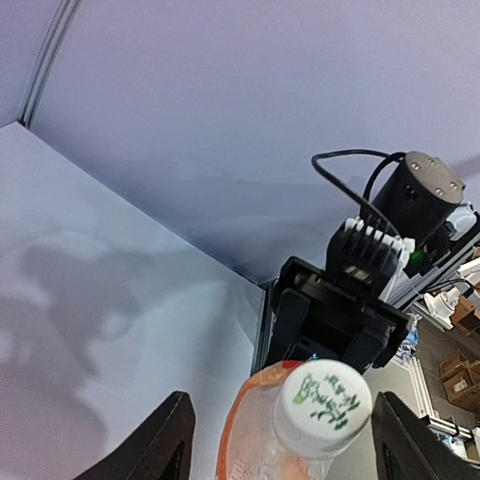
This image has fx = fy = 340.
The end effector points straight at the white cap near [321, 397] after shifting 1.2 centimetres to the right and 0.2 centimetres up.
